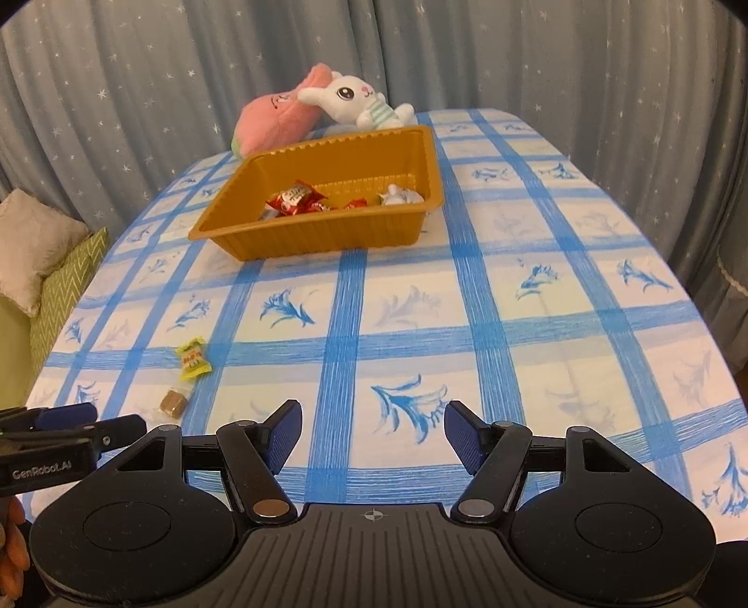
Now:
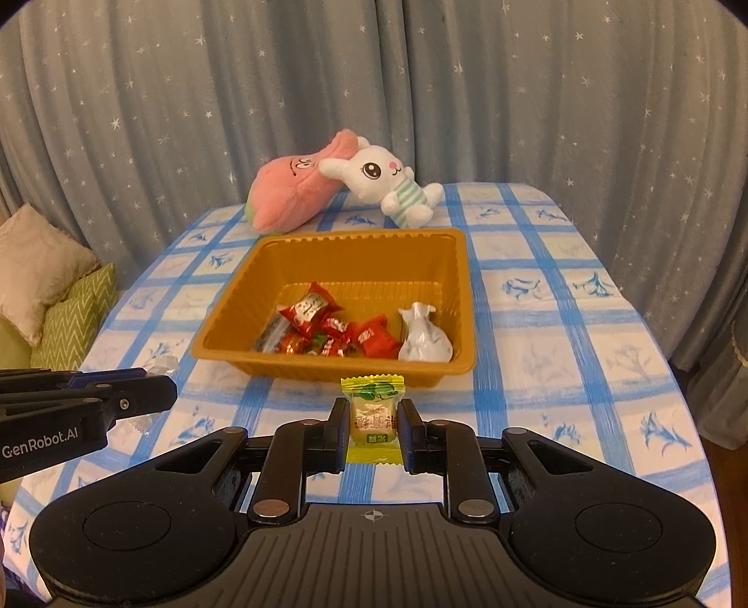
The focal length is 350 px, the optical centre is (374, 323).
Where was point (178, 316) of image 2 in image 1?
[173, 237]
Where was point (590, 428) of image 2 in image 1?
[566, 268]
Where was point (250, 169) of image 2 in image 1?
[233, 118]
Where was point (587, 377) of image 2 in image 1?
[558, 232]
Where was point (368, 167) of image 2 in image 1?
[342, 91]
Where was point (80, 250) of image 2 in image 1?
[72, 224]
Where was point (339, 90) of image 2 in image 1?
[312, 37]
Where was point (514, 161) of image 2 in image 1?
[482, 91]
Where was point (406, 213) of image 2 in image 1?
[379, 128]
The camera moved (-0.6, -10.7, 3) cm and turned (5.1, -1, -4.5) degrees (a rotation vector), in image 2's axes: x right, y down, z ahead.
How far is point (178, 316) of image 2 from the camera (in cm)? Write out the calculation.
In image 1: (173, 237)
Lens distortion: too large to triangulate
Depth ≈ 46.2 cm
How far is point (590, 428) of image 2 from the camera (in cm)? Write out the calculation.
In image 1: (566, 268)
Lens distortion: too large to triangulate
Depth ≈ 26.4 cm
